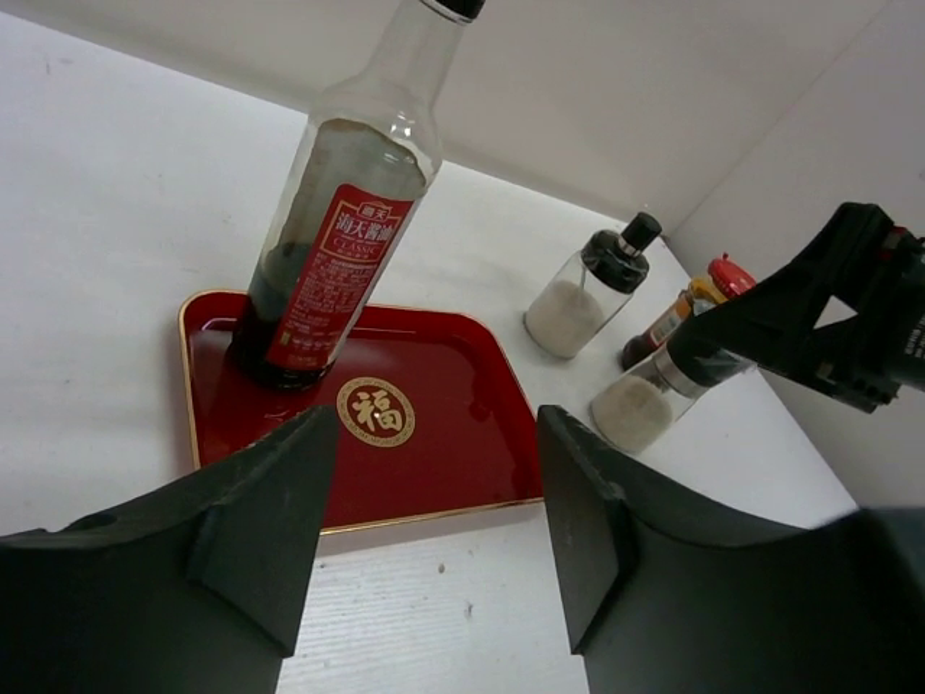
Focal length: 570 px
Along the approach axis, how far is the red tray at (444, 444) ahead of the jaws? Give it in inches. I'd say 4.5 inches.
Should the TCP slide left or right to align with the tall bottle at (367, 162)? Should be left.
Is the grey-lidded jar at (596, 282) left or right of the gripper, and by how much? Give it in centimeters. Best guess: 12.6 centimeters to the right.
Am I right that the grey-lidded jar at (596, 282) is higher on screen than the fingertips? Yes.
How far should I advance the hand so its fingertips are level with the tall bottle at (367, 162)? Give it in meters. Roughly 0.136 meters ahead of the tips.
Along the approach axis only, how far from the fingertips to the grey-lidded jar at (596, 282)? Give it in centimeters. 26.6 centimeters.
